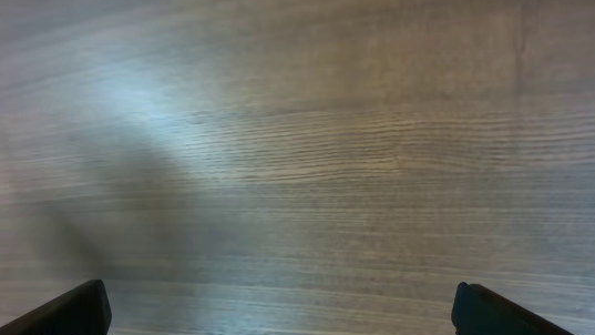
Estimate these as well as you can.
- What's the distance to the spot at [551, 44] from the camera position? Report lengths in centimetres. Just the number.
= 22.2
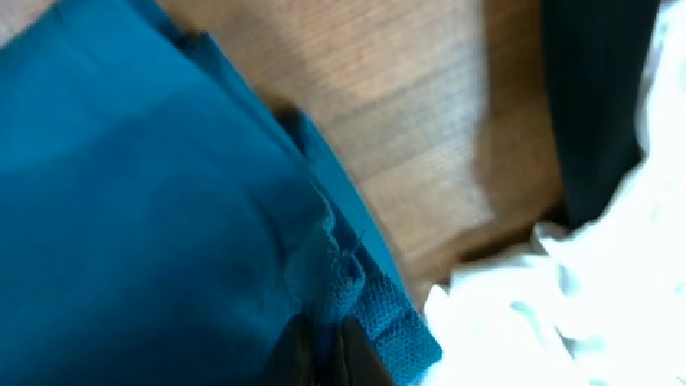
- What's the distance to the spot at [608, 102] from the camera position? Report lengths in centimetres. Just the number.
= 15.9
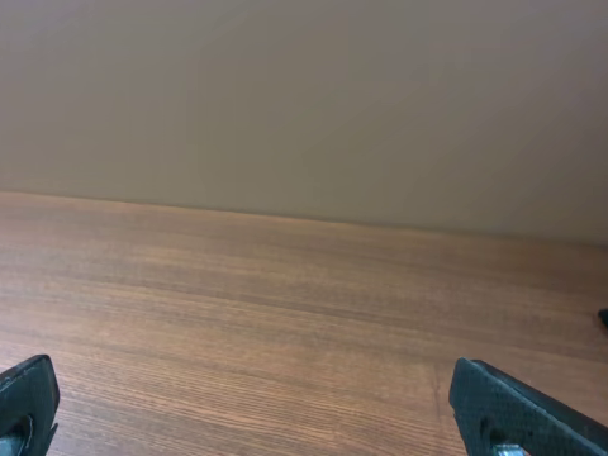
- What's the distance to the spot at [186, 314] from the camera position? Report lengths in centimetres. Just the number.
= 40.9
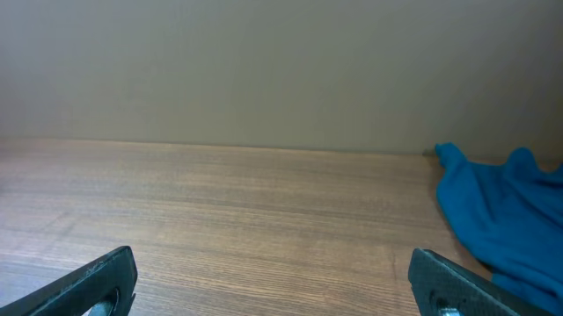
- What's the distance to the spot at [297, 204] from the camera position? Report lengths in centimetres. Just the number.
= 44.6
